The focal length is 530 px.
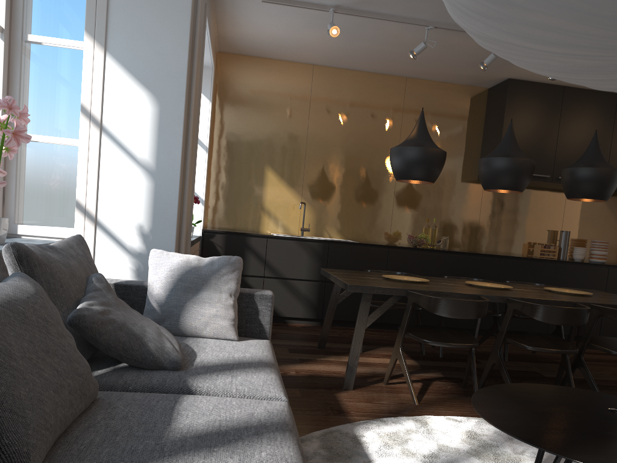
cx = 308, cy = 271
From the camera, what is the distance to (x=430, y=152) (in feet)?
12.2

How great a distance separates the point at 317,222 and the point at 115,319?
423 centimetres

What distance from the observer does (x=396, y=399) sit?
10.9 feet

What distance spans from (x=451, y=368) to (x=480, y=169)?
1.56 metres

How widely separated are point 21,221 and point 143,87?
88.3ft

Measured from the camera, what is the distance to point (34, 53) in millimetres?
19444

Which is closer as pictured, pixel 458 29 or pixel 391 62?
pixel 458 29

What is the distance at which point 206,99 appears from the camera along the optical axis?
5326 mm

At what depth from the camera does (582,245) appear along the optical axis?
656 centimetres

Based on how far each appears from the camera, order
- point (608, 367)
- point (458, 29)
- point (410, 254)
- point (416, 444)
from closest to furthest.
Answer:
point (416, 444)
point (458, 29)
point (608, 367)
point (410, 254)

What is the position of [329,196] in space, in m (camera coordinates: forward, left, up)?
(6.07, -0.24, 0.86)

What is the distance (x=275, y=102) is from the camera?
5883 millimetres

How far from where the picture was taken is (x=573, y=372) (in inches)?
146

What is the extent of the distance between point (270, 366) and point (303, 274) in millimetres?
3151

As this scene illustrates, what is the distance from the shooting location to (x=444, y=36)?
472cm

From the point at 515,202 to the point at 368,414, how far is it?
4323mm

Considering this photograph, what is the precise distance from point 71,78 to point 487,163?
19.5m

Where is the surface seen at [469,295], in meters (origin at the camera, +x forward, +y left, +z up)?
(3.48, -1.05, -0.15)

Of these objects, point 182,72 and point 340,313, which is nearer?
point 182,72

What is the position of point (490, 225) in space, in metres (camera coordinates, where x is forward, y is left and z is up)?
(6.37, -2.17, 0.55)

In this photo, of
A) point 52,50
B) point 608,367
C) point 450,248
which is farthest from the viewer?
point 52,50

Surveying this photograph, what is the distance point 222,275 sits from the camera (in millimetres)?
2684

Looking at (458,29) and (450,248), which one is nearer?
(458,29)
